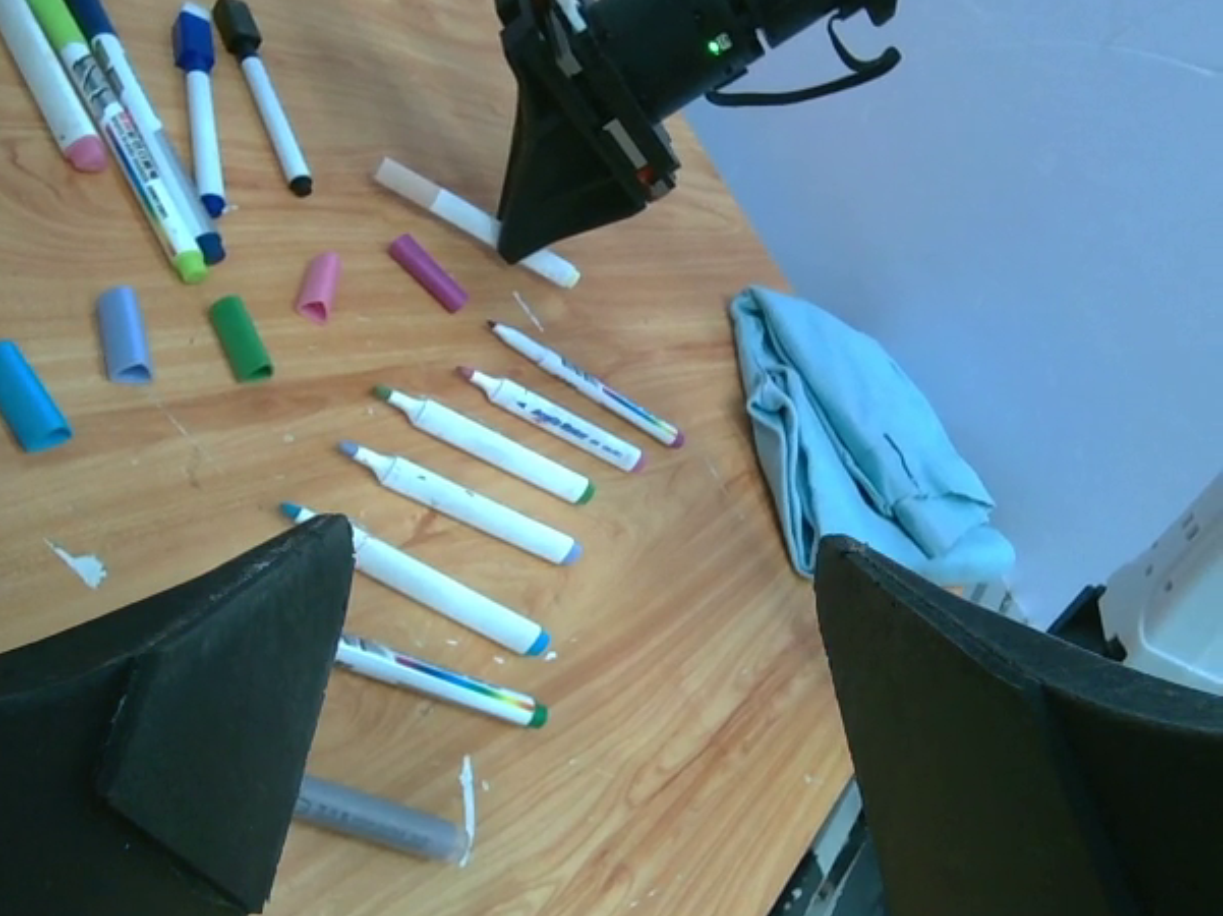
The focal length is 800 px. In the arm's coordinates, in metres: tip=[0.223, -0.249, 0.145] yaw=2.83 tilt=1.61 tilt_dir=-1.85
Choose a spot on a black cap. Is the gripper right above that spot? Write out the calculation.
Black cap: pixel (235, 21)
Where the gripper would land: (272, 752)
Gap right in the image ≈ -0.118 m
Gap up in the image ≈ 0.288 m
Image right, in the arm's axes = (cos(yaw), sin(yaw)) = (cos(2.83), sin(2.83)) = (-0.952, 0.307)
Image up, in the arm's axes = (-sin(yaw), cos(yaw)) = (-0.307, -0.952)
Move = gap right × image right + gap up × image up = -0.118 × (-0.952, 0.307) + 0.288 × (-0.307, -0.952) = (0.024, -0.310) m
New position = tip + move = (0.223, -0.249) + (0.024, -0.310) = (0.247, -0.559) m
Distance to move = √(0.024² + (-0.310)²) = 0.311 m
Lined up (within 0.02 m)? 0.311 ≥ 0.02, so no
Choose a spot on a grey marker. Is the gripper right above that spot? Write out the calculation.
Grey marker: pixel (338, 807)
Where the gripper would land: (272, 752)
Gap right in the image ≈ 0.020 m
Gap up in the image ≈ -0.013 m
Image right, in the arm's axes = (cos(yaw), sin(yaw)) = (cos(2.83), sin(2.83)) = (-0.952, 0.307)
Image up, in the arm's axes = (-sin(yaw), cos(yaw)) = (-0.307, -0.952)
Move = gap right × image right + gap up × image up = 0.020 × (-0.952, 0.307) + (-0.013) × (-0.307, -0.952) = (-0.015, 0.019) m
New position = tip + move = (0.223, -0.249) + (-0.015, 0.019) = (0.208, -0.230) m
Distance to move = √((-0.015)² + 0.019²) = 0.024 m
Lined up (within 0.02 m)? 0.024 ≥ 0.02, so no
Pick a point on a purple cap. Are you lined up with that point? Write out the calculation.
Purple cap: pixel (416, 261)
Where the gripper would land: (272, 752)
Gap right in the image ≈ -0.005 m (measured parallel to the ground, though from here the point appears right of the landing spot)
Gap up in the image ≈ 0.220 m
Image right, in the arm's axes = (cos(yaw), sin(yaw)) = (cos(2.83), sin(2.83)) = (-0.952, 0.307)
Image up, in the arm's axes = (-sin(yaw), cos(yaw)) = (-0.307, -0.952)
Move = gap right × image right + gap up × image up = -0.005 × (-0.952, 0.307) + 0.220 × (-0.307, -0.952) = (-0.063, -0.211) m
New position = tip + move = (0.223, -0.249) + (-0.063, -0.211) = (0.160, -0.460) m
Distance to move = √((-0.063)² + (-0.211)²) = 0.220 m
Lined up (within 0.02 m)? 0.220 ≥ 0.02, so no
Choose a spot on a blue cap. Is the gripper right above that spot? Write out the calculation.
Blue cap: pixel (39, 428)
Where the gripper would land: (272, 752)
Gap right in the image ≈ -0.093 m
Gap up in the image ≈ 0.061 m
Image right, in the arm's axes = (cos(yaw), sin(yaw)) = (cos(2.83), sin(2.83)) = (-0.952, 0.307)
Image up, in the arm's axes = (-sin(yaw), cos(yaw)) = (-0.307, -0.952)
Move = gap right × image right + gap up × image up = -0.093 × (-0.952, 0.307) + 0.061 × (-0.307, -0.952) = (0.070, -0.087) m
New position = tip + move = (0.223, -0.249) + (0.070, -0.087) = (0.293, -0.336) m
Distance to move = √(0.070² + (-0.087)²) = 0.112 m
Lined up (within 0.02 m)? 0.112 ≥ 0.02, so no
